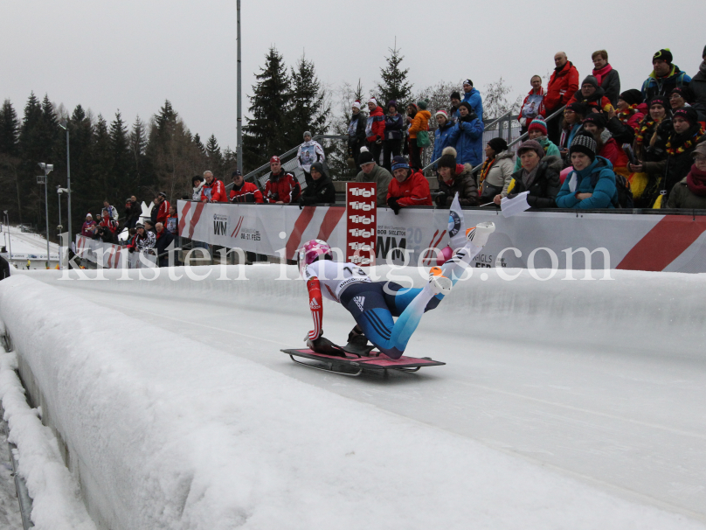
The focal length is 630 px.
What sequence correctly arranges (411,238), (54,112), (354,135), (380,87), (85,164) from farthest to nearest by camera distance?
(54,112) → (85,164) → (380,87) → (354,135) → (411,238)

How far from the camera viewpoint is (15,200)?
65.8 m

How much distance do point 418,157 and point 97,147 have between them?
1973 inches

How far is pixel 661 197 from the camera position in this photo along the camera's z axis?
5.81 metres

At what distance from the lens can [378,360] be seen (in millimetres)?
3720

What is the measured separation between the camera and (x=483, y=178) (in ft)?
24.6

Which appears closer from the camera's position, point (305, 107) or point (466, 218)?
point (466, 218)

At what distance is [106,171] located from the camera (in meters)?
53.2

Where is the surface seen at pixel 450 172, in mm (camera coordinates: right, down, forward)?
(1118, -1059, 7216)

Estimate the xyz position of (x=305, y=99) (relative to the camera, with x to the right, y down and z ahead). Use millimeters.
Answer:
(-1857, -6459, 24365)

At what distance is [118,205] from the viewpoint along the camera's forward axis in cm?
5555

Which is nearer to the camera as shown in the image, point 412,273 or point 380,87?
point 412,273

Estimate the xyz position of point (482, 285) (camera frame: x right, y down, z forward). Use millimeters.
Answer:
(1063, 168, 5159)

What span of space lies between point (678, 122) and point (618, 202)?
0.98m

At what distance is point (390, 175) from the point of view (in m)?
8.34

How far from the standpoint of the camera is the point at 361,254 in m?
7.32

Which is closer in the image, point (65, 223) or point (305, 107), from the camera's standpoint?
point (305, 107)

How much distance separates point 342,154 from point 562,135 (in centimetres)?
1207

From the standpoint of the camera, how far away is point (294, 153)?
52.2ft

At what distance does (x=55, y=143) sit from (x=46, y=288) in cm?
6771

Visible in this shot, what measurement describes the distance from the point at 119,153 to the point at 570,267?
186ft

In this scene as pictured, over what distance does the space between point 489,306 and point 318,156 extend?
7065mm

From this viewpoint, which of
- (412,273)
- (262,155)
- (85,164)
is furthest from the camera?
(85,164)
